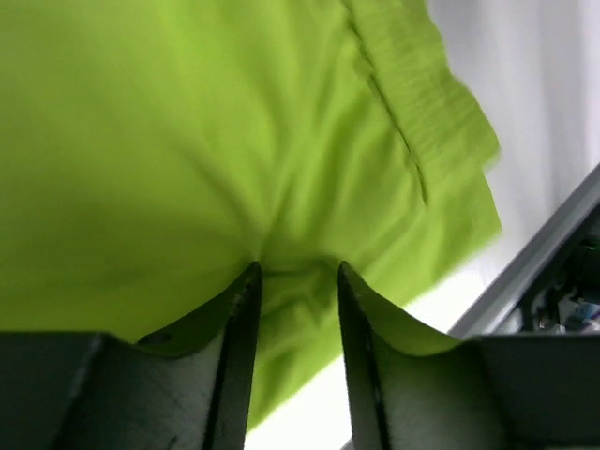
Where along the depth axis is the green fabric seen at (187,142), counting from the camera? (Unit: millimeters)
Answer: 127 millimeters
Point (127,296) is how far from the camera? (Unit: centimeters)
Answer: 12.9 centimeters
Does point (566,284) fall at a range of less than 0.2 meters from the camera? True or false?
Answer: false
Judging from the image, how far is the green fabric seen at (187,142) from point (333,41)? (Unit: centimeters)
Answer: 7.3 centimeters
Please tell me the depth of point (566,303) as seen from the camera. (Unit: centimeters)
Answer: 34.9 centimeters
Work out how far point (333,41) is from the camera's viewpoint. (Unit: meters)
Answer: 0.146 meters
